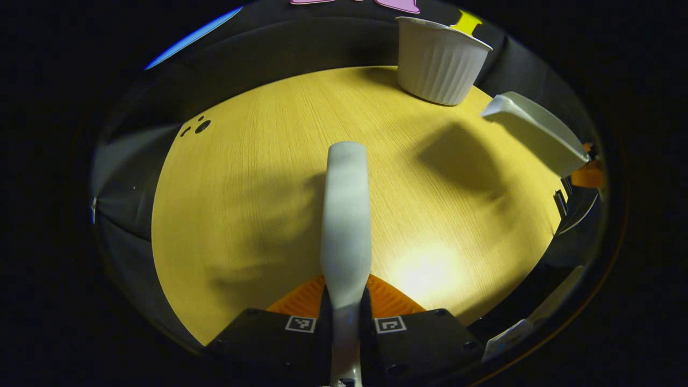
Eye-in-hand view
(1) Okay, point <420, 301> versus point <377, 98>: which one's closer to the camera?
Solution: Point <420, 301> sits closer.
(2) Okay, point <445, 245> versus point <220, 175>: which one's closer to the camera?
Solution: Point <445, 245> sits closer.
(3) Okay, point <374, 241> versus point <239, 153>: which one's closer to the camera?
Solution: Point <374, 241> sits closer.
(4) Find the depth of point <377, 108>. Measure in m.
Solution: It's roughly 0.231 m from the lens.
